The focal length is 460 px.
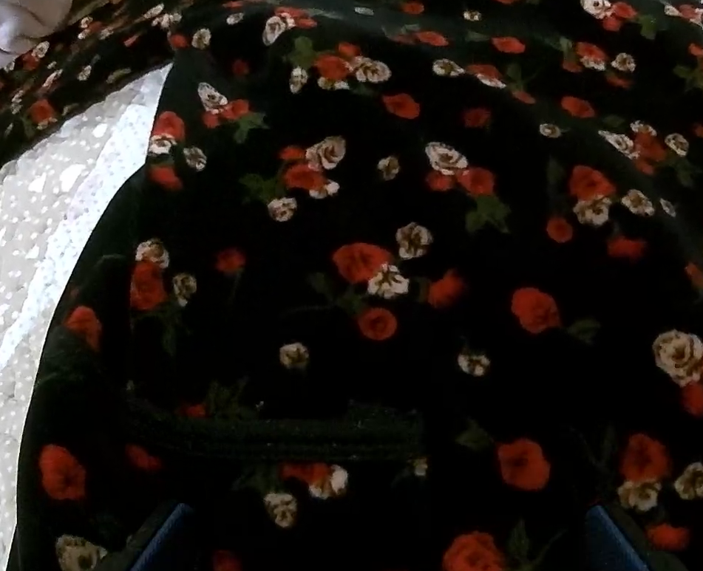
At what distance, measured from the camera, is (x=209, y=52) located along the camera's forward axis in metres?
0.21

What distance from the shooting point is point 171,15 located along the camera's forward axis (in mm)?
238

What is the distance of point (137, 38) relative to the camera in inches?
9.30

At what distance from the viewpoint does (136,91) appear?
0.20 meters

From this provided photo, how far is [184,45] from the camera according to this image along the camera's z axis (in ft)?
0.72

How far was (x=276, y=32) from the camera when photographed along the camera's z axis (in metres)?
0.21
